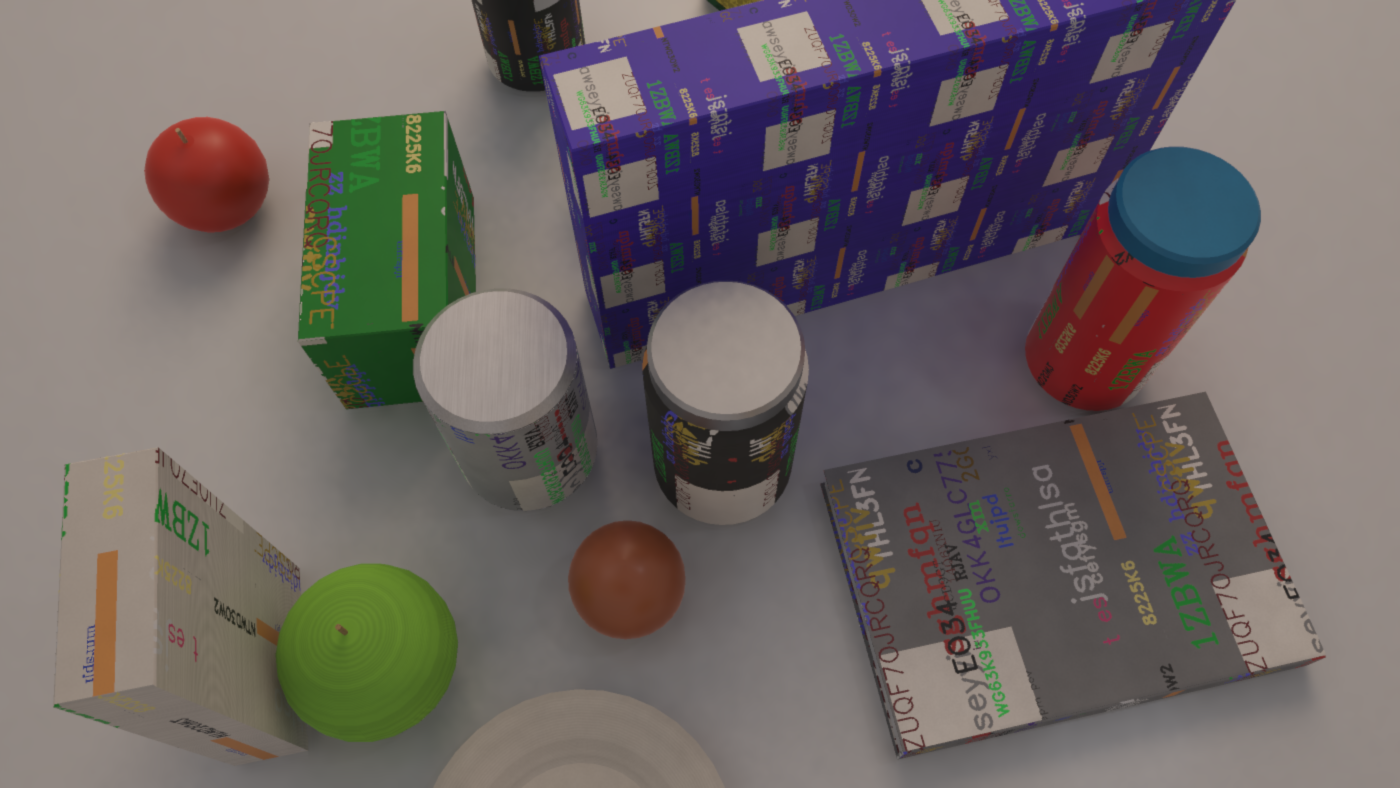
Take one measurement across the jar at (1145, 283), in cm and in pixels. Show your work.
Real span ≈ 6.7 cm
Opposite edges: (1082, 232), (1194, 323)
Span in pixels = √((1194 − 1082)² + (323 − 232)²) = 144 px
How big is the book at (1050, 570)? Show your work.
Real span ≈ 21.2 cm
Opposite edges: (857, 615), (1265, 522)
Span in pixels = √((1265 − 857)² + (615 − 522)²) = 418 px
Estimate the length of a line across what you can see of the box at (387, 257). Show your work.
Real span ≈ 15.4 cm
Opposite edges: (387, 116), (387, 404)
Span in pixels = 404 − 116 = 288 px
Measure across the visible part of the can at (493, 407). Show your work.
Real span ≈ 6.9 cm
Opposite edges: (441, 434), (580, 364)
Span in pixels = √((580 − 441)² + (434 − 364)²) = 156 px
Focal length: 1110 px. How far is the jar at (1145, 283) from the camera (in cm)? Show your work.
Depth = focal length × real span / span in pixels = 1110 × 6.7 / 144 = 51.6 cm
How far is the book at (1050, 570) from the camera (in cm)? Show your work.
Depth = focal length × real span / span in pixels = 1110 × 21.2 / 418 = 56.3 cm
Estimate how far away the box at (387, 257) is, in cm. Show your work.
Depth = focal length × real span / span in pixels = 1110 × 15.4 / 288 = 59.4 cm
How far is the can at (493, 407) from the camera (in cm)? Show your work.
Depth = focal length × real span / span in pixels = 1110 × 6.9 / 156 = 49.1 cm
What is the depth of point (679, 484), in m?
0.538
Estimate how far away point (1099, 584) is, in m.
0.541
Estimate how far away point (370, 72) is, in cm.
70.9
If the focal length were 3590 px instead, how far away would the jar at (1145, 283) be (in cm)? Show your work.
Depth = focal length × real span / span in pixels = 3590 × 6.7 / 144 = 167.0 cm
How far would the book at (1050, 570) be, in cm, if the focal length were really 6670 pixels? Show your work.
Depth = focal length × real span / span in pixels = 6670 × 21.2 / 418 = 338.3 cm
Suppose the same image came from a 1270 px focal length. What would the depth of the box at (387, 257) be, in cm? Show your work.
Depth = focal length × real span / span in pixels = 1270 × 15.4 / 288 = 67.9 cm
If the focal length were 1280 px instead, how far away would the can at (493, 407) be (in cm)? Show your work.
Depth = focal length × real span / span in pixels = 1280 × 6.9 / 156 = 56.6 cm
